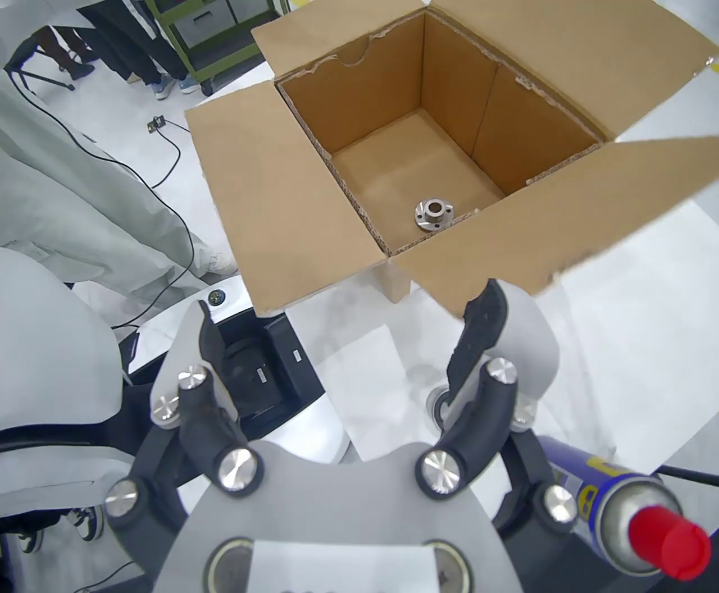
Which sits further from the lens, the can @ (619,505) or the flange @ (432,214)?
Looks like the flange.
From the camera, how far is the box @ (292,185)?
About 266 millimeters.
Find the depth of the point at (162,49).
It's about 1436 millimeters away.
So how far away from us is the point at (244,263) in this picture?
Around 234 millimeters.
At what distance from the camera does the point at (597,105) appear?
It's about 221 millimeters away.
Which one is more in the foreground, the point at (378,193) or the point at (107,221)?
Going with the point at (378,193).
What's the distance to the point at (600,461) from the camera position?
Looks like 189 millimeters.
